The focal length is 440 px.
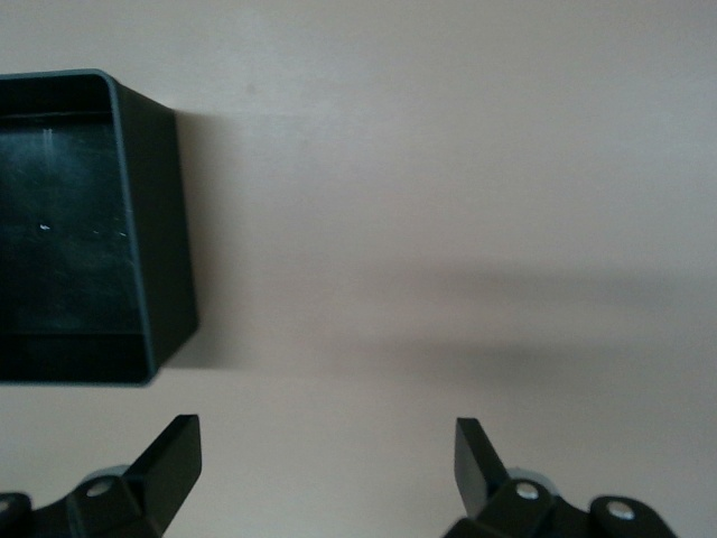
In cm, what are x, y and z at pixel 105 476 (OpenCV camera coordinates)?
(-6.6, 5.3, 11.1)

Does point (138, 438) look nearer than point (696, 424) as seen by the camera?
No

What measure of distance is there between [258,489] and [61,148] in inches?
15.95

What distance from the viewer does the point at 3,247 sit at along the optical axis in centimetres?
44.0

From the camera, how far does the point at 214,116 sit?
1.323ft

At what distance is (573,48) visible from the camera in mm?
364

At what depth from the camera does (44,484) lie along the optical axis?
1.653ft

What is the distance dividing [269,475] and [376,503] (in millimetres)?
121

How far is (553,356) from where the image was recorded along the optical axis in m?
0.417

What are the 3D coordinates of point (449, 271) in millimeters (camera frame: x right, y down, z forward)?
(84, 1, 411)

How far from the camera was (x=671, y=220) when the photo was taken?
0.383m

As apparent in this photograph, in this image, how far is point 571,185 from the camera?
38.6cm

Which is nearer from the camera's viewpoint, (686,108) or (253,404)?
(686,108)

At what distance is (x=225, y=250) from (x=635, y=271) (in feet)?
1.271

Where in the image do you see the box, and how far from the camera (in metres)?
[156,237], 0.356 metres

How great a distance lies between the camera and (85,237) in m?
0.429

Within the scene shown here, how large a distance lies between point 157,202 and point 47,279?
7.30 inches

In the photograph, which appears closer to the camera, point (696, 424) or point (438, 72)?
point (438, 72)
